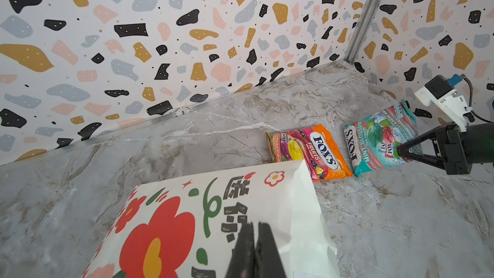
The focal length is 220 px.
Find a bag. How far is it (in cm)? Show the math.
Pixel: (375, 136)
Endpoints: (348, 149), (416, 127)
Apparent size = √((416 − 348)² + (149 − 127)²) = 71 px
True size ≈ 15.3 cm
Distance from the camera = focal length × true size / apparent size = 220 × 15.3 / 71 = 47.4 cm
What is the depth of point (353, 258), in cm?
36.7
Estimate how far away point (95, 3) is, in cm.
35.7
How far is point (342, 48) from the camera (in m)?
0.78
